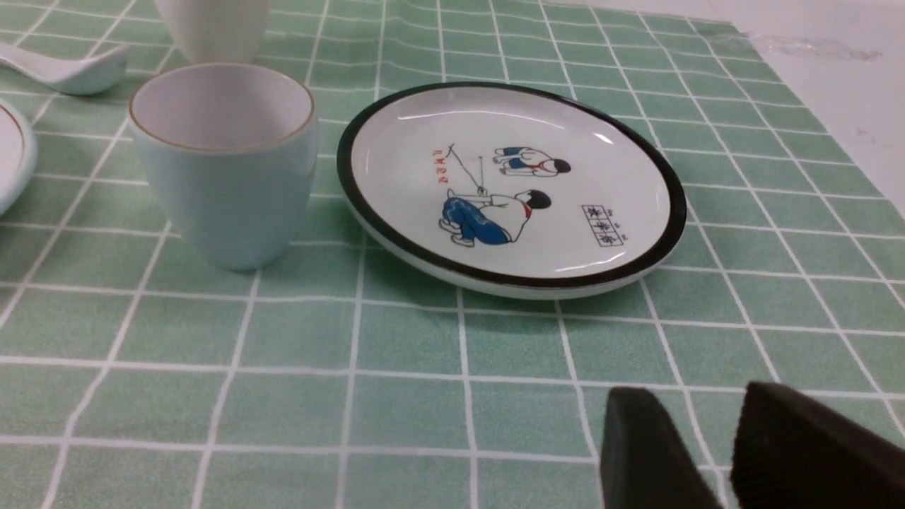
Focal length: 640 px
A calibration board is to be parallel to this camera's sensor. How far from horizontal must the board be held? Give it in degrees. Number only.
48
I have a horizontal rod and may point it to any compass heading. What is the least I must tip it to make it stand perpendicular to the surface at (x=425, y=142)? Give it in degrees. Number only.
79
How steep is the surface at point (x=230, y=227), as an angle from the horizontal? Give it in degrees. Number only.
77
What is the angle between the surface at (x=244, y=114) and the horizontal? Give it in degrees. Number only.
81
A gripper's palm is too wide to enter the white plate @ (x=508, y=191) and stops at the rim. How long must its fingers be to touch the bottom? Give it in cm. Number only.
1.8
